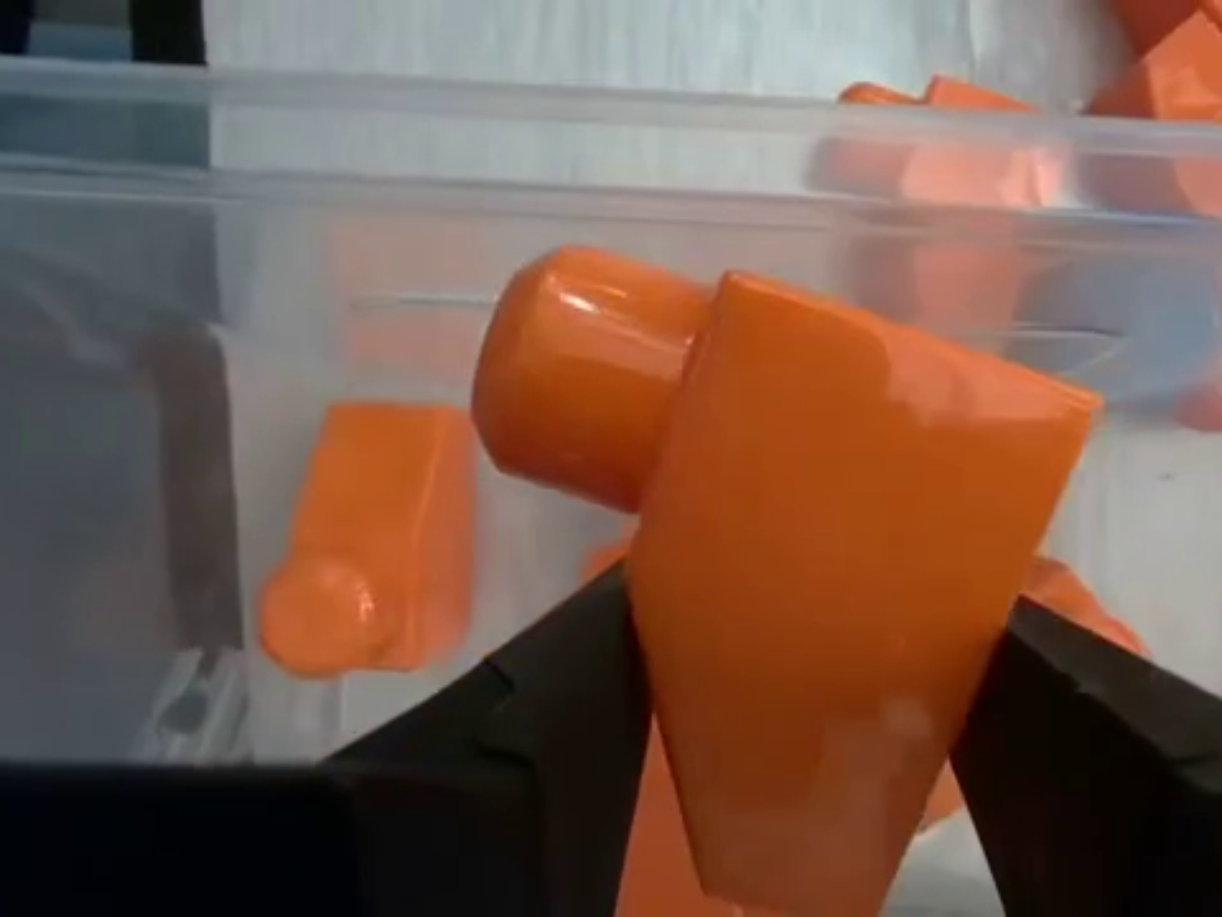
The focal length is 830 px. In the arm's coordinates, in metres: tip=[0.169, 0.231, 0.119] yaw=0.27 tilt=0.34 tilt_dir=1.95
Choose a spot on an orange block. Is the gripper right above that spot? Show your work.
Orange block: at (838, 536)
Going straight down, the gripper lands at: (801, 592)
Offset right in the image: about 0.002 m
Offset up in the image: about 0.011 m
Image right, in the arm's axes = (cos(yaw), sin(yaw)) = (cos(0.27), sin(0.27)) = (0.964, 0.267)
Image up, in the arm's axes = (-sin(yaw), cos(yaw)) = (-0.267, 0.964)
Move = offset right * image right + offset up * image up = 0.002 * (0.964, 0.267) + 0.011 * (-0.267, 0.964) = (-0.001, 0.011) m
Target = tip + move = (0.169, 0.231) + (-0.001, 0.011) = (0.168, 0.242) m
Length of the move = sqrt((-0.001)^2 + 0.011^2) = 0.011 m
Lined up (within 0.02 m)? 0.011 < 0.02, so yes
